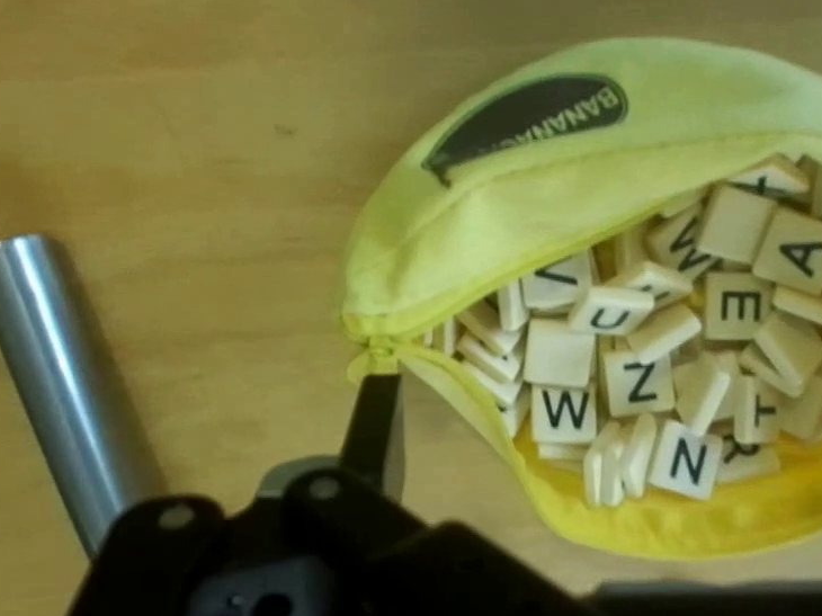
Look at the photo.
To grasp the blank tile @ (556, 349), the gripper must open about 1.9 cm.
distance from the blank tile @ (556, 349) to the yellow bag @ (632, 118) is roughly 6.9 cm
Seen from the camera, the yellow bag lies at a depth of 19.4 cm.
